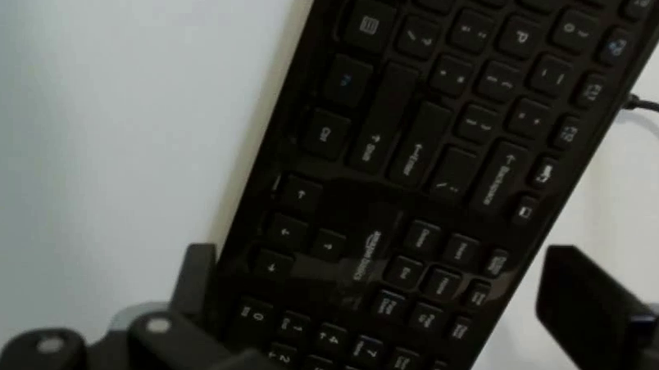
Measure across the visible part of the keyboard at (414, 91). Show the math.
Physical span ≈ 13.7 cm
Edge pixels: (304, 29), (575, 182)
Span in the image = √((575 − 304)² + (182 − 29)²) = 311 px
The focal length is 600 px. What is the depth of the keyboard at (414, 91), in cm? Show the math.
Depth = focal length × physical span ÷ span in the image = 600 × 13.7 ÷ 311 = 26.4 cm
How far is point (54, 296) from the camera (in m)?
0.30
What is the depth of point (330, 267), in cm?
28.0
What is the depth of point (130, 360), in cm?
11.1
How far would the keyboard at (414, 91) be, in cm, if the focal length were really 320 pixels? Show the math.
Depth = focal length × physical span ÷ span in the image = 320 × 13.7 ÷ 311 = 14.1 cm
